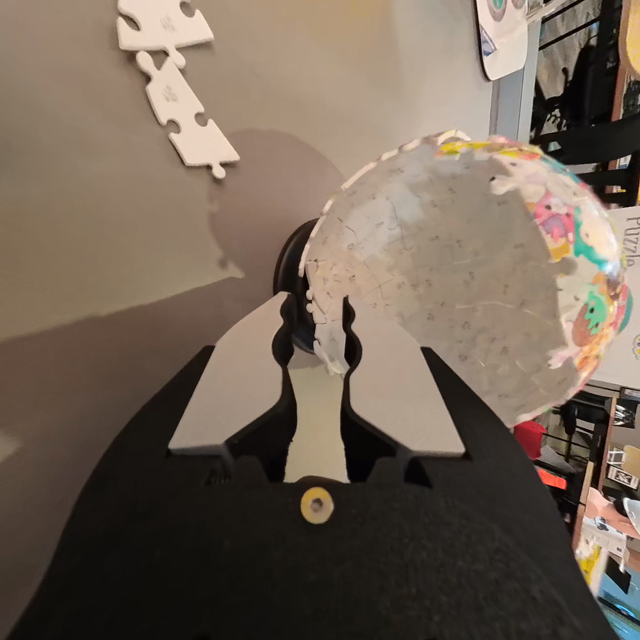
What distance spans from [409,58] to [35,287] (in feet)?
0.93

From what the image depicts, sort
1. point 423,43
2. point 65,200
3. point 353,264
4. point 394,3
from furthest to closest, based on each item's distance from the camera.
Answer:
point 423,43
point 394,3
point 353,264
point 65,200

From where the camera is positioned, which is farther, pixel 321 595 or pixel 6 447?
pixel 6 447

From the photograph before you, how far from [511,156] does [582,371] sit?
68 mm

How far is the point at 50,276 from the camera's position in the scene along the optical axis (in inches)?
3.70

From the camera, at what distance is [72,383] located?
0.10m

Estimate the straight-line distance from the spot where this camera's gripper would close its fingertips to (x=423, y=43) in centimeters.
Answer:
24.5

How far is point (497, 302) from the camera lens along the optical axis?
8.6 centimetres

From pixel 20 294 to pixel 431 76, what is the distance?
31.7 centimetres

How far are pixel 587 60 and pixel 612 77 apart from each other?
29.4 cm

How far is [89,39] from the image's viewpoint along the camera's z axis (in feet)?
0.31

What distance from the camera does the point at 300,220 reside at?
161mm

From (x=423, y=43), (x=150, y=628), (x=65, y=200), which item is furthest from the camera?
(x=423, y=43)

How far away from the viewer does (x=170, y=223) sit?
116 mm

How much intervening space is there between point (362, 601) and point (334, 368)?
114 millimetres

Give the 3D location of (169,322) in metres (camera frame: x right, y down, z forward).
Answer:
(-0.068, 0.001, 0.121)

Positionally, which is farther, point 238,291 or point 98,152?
point 238,291

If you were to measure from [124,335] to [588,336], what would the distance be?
159 millimetres

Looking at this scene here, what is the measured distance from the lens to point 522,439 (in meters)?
3.53

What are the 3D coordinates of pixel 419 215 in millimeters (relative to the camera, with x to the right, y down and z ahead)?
(39, -41, 104)

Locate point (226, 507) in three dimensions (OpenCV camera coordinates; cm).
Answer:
(-1.7, 3.4, 4.8)

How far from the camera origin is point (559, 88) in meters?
2.82

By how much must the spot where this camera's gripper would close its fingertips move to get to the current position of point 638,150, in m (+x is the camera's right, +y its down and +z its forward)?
(1.190, -0.621, 0.859)

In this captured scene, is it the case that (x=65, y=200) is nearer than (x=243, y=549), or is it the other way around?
(x=243, y=549)

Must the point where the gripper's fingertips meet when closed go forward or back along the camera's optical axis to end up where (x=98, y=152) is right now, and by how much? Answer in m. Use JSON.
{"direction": "back", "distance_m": 0.045}

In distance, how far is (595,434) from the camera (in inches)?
119.41

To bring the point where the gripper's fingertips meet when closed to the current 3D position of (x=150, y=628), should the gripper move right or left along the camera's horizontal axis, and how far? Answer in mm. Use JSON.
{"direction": "left", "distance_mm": 23}
